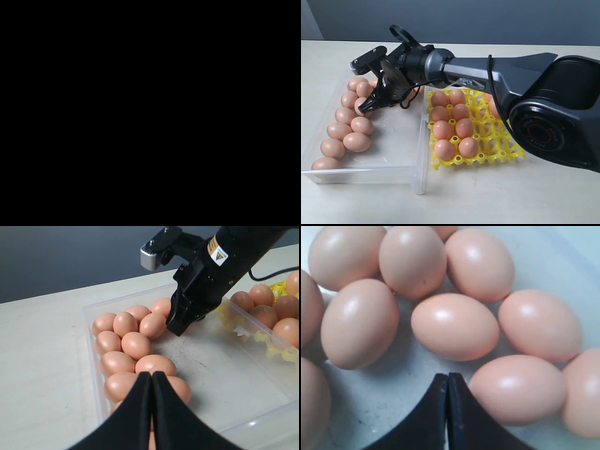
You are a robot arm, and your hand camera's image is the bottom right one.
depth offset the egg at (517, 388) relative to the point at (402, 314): -5.1 cm
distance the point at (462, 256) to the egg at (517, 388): 8.6 cm
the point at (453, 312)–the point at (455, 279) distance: 3.2 cm
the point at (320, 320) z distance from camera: 14.0 cm
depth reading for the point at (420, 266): 13.3 cm
